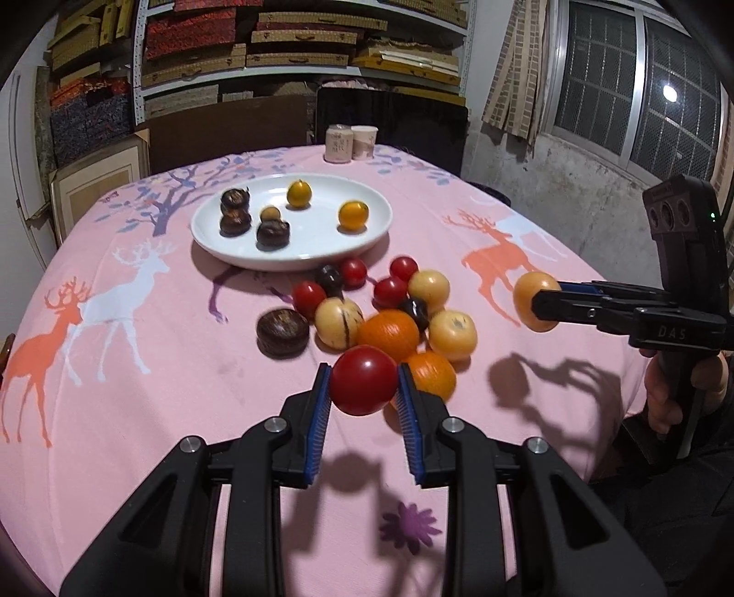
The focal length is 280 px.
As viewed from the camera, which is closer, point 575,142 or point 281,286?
point 281,286

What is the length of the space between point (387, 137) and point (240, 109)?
2.672ft

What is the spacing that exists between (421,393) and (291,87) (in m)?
1.63

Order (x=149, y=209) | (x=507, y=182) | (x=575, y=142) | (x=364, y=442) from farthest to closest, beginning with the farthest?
1. (x=507, y=182)
2. (x=575, y=142)
3. (x=149, y=209)
4. (x=364, y=442)

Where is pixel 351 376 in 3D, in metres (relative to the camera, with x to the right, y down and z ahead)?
(-0.004, 0.028, 0.104)

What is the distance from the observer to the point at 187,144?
102.4 cm

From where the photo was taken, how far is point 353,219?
332 mm

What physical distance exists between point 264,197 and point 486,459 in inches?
17.36

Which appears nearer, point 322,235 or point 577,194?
point 322,235

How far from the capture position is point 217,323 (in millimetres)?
227

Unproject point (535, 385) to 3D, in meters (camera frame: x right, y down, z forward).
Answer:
(0.149, 0.072, 0.204)

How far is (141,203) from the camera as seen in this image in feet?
1.34

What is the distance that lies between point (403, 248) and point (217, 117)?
1.31 metres

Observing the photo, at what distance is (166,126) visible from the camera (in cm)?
91.4

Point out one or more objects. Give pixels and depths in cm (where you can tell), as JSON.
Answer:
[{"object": "white oval plate", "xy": [321, 248]}, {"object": "round red tomato", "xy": [364, 380], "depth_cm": 10.3}, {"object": "pink deer-print tablecloth", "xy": [138, 368], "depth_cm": 17.5}]

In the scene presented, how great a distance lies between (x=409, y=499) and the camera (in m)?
0.14

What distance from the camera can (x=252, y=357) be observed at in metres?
0.21

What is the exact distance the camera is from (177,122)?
0.93 meters
